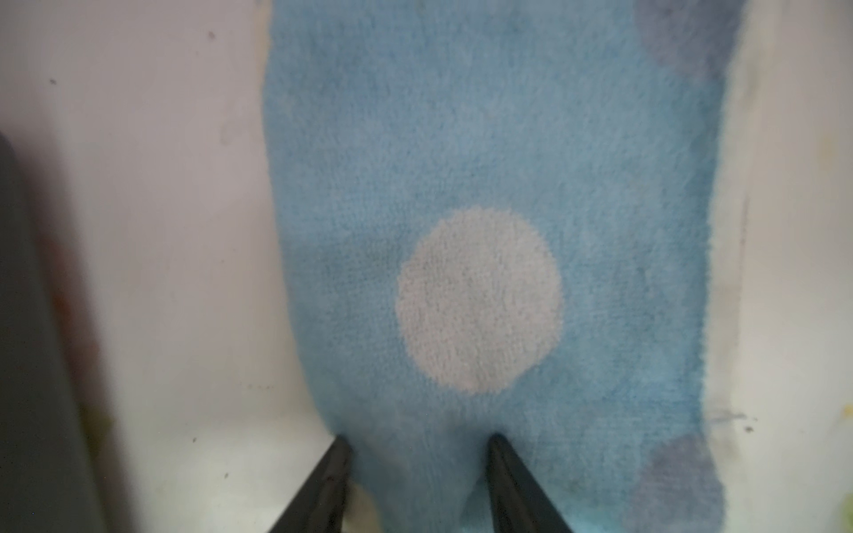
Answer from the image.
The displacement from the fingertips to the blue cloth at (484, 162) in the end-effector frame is 0.7 inches right, 3.1 inches up and 1.1 inches forward.
